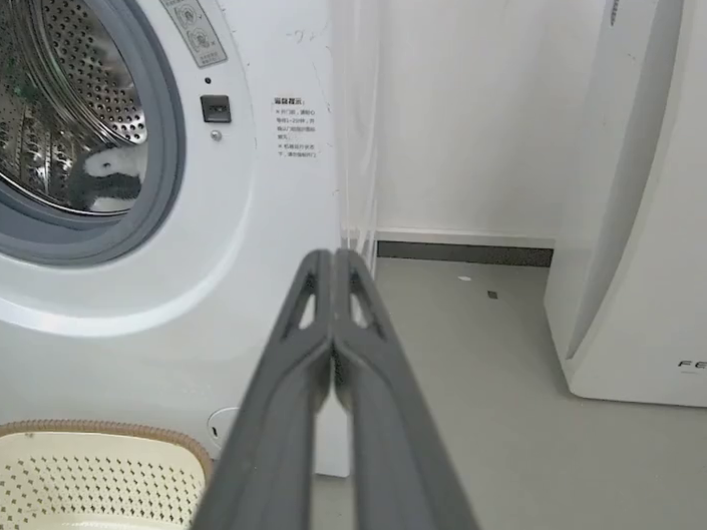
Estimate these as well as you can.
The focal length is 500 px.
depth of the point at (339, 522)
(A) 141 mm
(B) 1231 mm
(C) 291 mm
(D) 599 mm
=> D
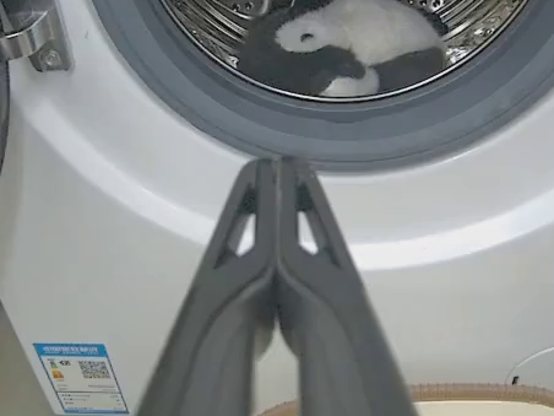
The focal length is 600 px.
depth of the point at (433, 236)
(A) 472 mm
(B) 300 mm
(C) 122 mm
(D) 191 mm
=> A
